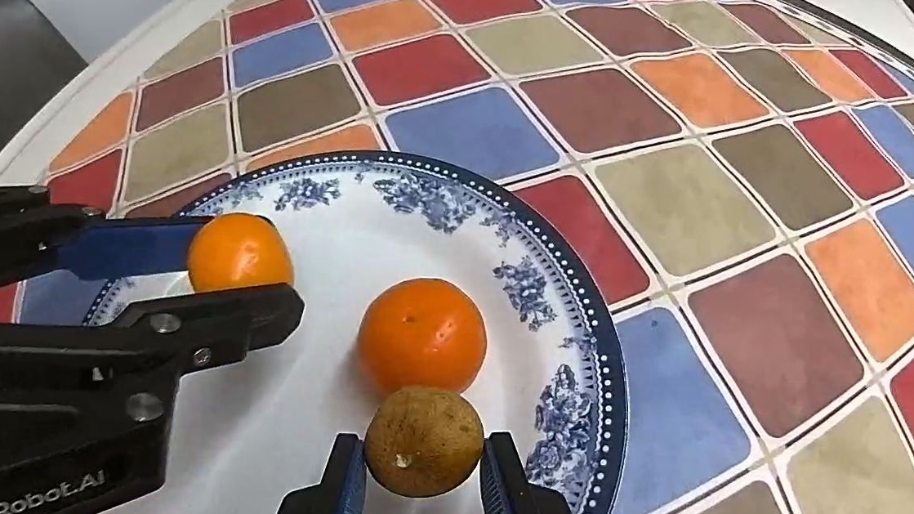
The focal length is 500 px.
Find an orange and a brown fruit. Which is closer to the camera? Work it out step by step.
Orange: at (421, 334), depth ≈ 14.4 cm
Brown fruit: at (425, 434), depth ≈ 10.5 cm
Compare the depths: 10.5 < 14.4
Closer to the camera: brown fruit
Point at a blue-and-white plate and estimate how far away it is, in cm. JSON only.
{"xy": [363, 224], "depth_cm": 20.4}
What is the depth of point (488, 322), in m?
0.17
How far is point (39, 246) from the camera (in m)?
0.12
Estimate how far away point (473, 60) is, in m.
0.27
